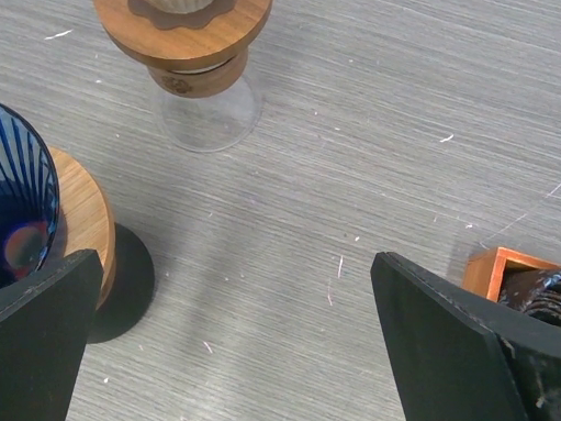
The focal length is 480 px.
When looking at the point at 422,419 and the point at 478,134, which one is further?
the point at 478,134

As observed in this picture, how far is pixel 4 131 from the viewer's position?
18.2 centimetres

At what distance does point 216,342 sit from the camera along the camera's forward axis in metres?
0.34

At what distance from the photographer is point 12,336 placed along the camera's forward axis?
0.298 ft

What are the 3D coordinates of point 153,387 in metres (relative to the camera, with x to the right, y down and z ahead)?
(-0.091, 0.127, 0.334)

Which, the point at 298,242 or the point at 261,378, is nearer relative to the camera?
the point at 261,378

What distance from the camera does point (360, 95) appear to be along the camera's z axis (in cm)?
39.9

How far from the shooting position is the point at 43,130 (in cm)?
37.8

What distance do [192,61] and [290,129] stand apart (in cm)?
15.6

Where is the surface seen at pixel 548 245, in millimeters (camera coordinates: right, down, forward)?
(202, 27, 375)

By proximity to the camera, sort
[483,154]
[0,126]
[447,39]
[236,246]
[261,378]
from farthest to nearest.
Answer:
[447,39], [483,154], [236,246], [261,378], [0,126]

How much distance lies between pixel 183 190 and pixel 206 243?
4.6cm

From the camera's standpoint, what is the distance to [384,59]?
0.41m

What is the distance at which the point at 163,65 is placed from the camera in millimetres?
246

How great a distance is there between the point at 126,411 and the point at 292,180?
0.21 meters

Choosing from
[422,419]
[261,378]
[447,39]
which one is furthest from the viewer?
[447,39]

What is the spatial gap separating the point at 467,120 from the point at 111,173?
11.48 inches

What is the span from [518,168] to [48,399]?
0.38 metres

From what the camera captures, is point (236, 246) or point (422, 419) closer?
point (422, 419)

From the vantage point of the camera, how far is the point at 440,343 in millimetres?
104

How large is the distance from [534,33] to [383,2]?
0.13m

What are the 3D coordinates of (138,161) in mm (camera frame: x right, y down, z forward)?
(-115, -40, 375)

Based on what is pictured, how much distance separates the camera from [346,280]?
36.0 cm
